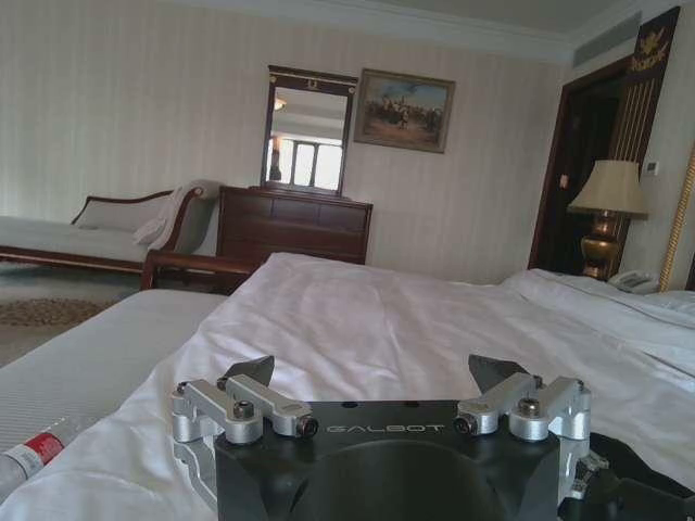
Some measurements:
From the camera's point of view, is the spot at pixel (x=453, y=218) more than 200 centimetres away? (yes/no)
yes
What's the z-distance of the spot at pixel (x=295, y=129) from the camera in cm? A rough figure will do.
360
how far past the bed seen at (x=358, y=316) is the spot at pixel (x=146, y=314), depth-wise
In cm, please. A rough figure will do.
36
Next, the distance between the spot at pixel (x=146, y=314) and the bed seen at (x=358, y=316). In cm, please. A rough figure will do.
78
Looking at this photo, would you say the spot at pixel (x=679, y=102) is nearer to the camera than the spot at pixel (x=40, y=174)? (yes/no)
yes
